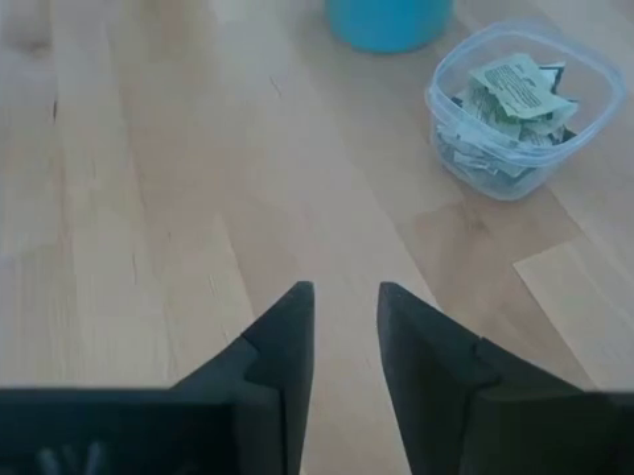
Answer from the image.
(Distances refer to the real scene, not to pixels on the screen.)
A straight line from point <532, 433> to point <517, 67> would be 22.3 centimetres long.
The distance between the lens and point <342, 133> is 28.9 centimetres.
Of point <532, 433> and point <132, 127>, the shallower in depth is point <532, 433>.
